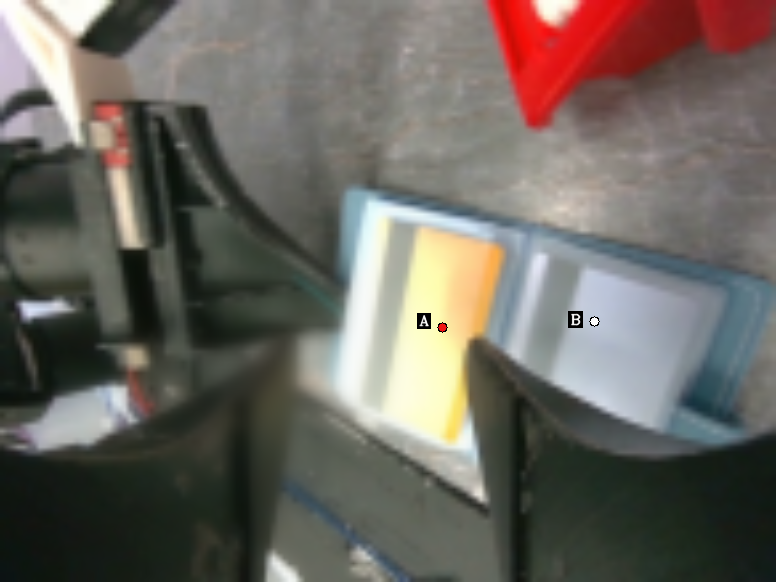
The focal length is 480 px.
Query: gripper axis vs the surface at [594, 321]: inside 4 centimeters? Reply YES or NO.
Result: NO
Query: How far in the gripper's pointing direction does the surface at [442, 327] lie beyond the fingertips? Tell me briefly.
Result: Looking down the gripper's axis, the fingertips are behind the surface at [442, 327] by 3 centimeters.
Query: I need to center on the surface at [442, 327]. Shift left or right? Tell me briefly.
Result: Measured against the claw, the surface at [442, 327] lies right.
